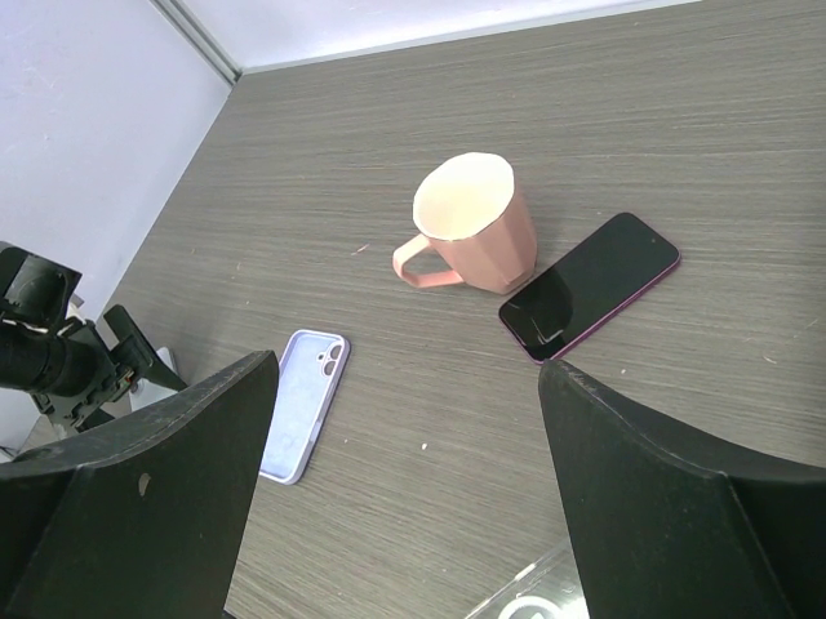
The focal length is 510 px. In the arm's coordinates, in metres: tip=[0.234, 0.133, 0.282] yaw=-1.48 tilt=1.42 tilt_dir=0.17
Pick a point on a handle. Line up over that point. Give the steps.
Handle: at (420, 244)
Where the gripper would land: (576, 507)
Error right in the picture ≈ -0.073 m
Error up in the picture ≈ 0.185 m
Picture right, in the arm's axes = (cos(yaw), sin(yaw)) = (cos(-1.48), sin(-1.48)) = (0.091, -0.996)
Picture up, in the arm's axes = (-sin(yaw), cos(yaw)) = (0.996, 0.091)
Move = error right * picture right + error up * picture up = -0.073 * (0.091, -0.996) + 0.185 * (0.996, 0.091) = (0.178, 0.090) m
New position = tip + move = (0.234, 0.133) + (0.178, 0.090) = (0.412, 0.223) m
Distance to move = sqrt(0.178^2 + 0.090^2) = 0.199 m
Lined up to begin with (within 0.02 m)? 0.199 >= 0.02, so no
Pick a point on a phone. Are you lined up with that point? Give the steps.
Phone: at (624, 258)
Where the gripper would land: (576, 507)
Error right in the picture ≈ 0.069 m
Error up in the picture ≈ 0.187 m
Picture right, in the arm's axes = (cos(yaw), sin(yaw)) = (cos(-1.48), sin(-1.48)) = (0.091, -0.996)
Picture up, in the arm's axes = (-sin(yaw), cos(yaw)) = (0.996, 0.091)
Move = error right * picture right + error up * picture up = 0.069 * (0.091, -0.996) + 0.187 * (0.996, 0.091) = (0.193, -0.052) m
New position = tip + move = (0.234, 0.133) + (0.193, -0.052) = (0.427, 0.081) m
Distance to move = sqrt(0.193^2 + (-0.052)^2) = 0.200 m
Lined up (within 0.02 m)? 0.200 >= 0.02, so no
